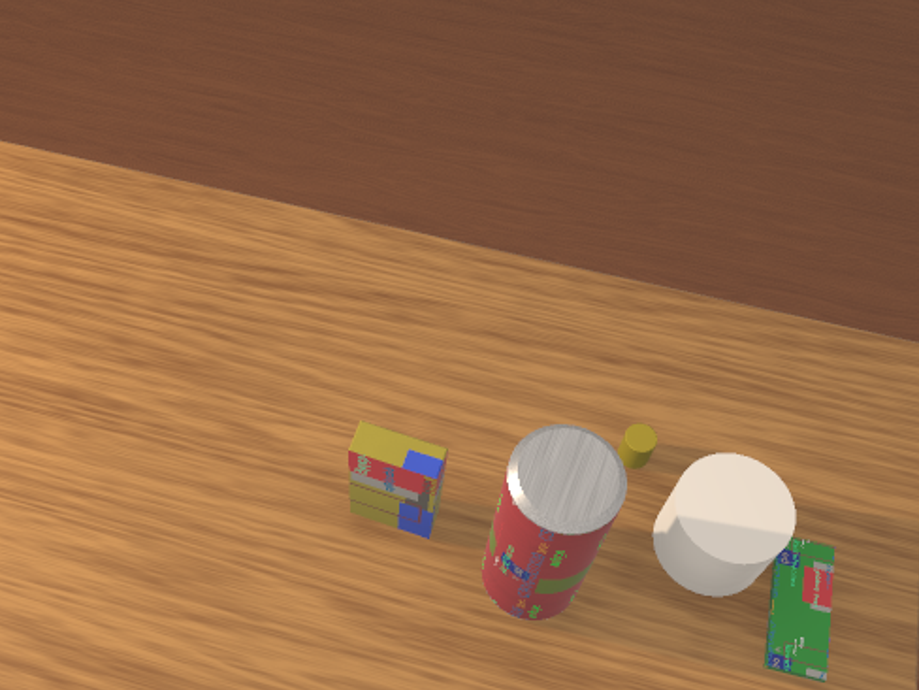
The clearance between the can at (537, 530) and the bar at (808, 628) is 10.1 cm.
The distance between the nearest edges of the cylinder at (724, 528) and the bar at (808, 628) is 0.5 cm.
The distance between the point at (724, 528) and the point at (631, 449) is 7.4 cm.
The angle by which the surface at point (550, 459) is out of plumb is 90 degrees.
